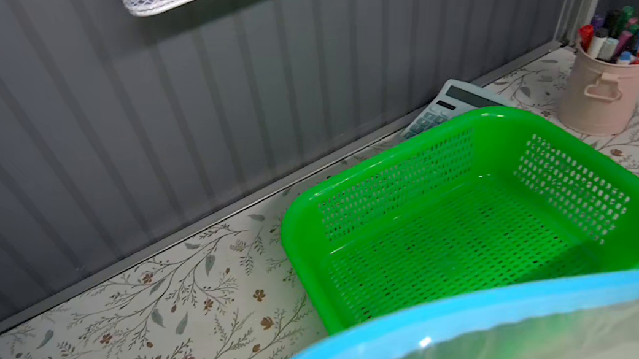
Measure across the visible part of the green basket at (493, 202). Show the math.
Real size ~ 39.2 cm
Edge pixels: (283, 246), (632, 174)
Size in pixels = sqrt((632 - 283)**2 + (246 - 174)**2) = 356 px
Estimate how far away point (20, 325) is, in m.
0.600
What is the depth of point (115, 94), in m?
0.505
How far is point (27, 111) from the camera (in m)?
0.473
